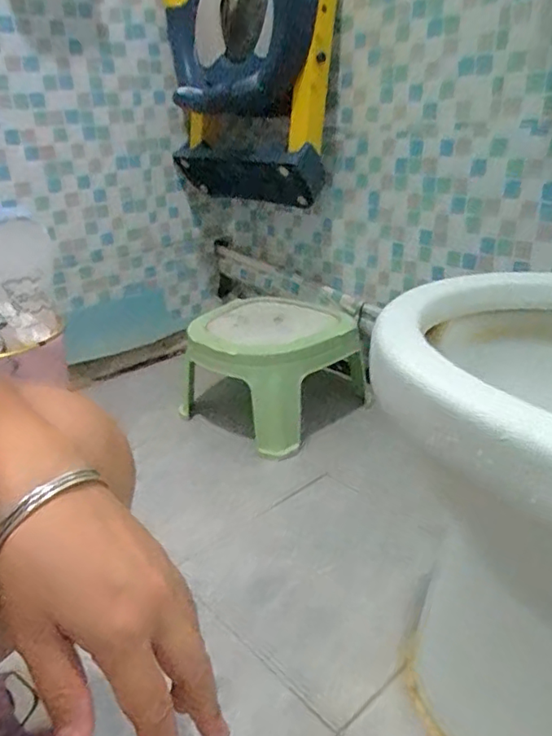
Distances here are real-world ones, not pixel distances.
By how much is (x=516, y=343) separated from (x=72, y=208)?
0.929 meters

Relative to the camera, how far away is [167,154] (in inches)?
49.46

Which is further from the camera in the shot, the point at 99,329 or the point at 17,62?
the point at 99,329

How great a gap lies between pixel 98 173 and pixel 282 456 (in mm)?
710

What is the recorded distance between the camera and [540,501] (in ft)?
0.972

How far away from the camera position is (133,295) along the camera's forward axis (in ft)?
4.282

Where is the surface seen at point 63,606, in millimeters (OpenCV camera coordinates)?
(-92, 103, 241)

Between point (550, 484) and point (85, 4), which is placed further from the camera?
point (85, 4)

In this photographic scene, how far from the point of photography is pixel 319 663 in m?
0.615

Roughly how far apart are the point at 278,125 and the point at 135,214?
1.239 feet

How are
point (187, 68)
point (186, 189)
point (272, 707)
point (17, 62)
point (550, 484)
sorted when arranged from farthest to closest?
point (186, 189)
point (187, 68)
point (17, 62)
point (272, 707)
point (550, 484)

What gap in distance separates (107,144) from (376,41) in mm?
560

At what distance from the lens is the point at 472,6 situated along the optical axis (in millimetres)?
877

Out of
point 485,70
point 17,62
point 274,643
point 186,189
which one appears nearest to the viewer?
point 274,643

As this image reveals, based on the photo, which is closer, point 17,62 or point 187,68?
point 17,62

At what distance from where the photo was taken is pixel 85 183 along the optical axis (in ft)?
3.801

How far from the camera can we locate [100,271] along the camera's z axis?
48.77 inches

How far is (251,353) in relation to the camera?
37.53 inches

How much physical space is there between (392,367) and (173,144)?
1047 millimetres

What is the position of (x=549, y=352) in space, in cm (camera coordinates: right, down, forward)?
(27.2, -1.5, 55.6)

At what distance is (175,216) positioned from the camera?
4.369ft

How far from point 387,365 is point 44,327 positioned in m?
0.699

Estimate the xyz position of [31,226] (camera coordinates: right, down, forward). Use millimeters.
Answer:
(-380, -219, 869)
